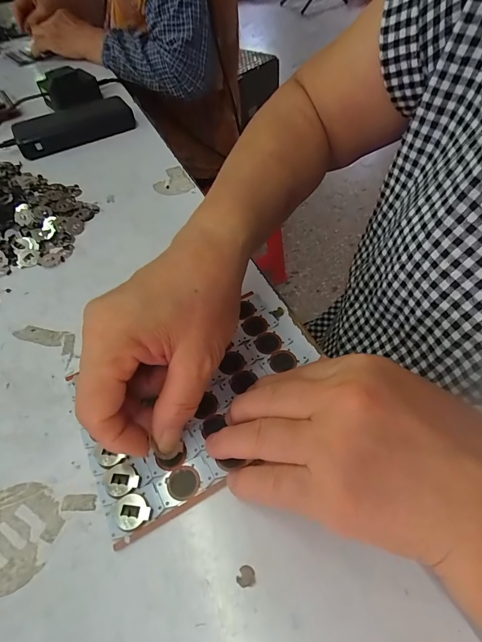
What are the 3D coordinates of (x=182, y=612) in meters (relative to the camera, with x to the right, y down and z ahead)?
(-0.027, 0.135, 0.155)

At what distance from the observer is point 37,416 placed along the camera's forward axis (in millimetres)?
224

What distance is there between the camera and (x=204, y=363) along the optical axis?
174 millimetres

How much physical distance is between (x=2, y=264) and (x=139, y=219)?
134 mm

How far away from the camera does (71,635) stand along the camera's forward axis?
153 mm

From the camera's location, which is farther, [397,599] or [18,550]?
[18,550]

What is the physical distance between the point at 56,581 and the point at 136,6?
0.81 metres

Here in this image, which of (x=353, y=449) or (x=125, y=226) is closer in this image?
(x=353, y=449)

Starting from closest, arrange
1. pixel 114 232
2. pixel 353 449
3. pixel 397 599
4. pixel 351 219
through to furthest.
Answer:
1. pixel 353 449
2. pixel 397 599
3. pixel 114 232
4. pixel 351 219

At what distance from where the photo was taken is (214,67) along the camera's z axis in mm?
662

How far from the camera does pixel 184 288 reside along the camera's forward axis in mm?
167

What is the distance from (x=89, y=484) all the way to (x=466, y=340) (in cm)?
22.5

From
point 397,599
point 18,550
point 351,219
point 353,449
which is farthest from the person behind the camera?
point 351,219

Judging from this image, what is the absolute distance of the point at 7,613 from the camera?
159 millimetres

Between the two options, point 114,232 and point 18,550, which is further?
point 114,232

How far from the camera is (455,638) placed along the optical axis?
14.5 cm

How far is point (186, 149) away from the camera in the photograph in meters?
0.81

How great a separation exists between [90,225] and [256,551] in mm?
323

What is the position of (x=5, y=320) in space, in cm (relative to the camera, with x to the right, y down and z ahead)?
(-19.2, 0.0, 27.8)

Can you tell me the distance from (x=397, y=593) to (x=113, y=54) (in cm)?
80.6

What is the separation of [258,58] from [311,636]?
2179mm

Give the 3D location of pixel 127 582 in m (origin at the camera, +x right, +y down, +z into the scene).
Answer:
(-0.055, 0.128, 0.165)

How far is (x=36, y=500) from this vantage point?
0.19 m
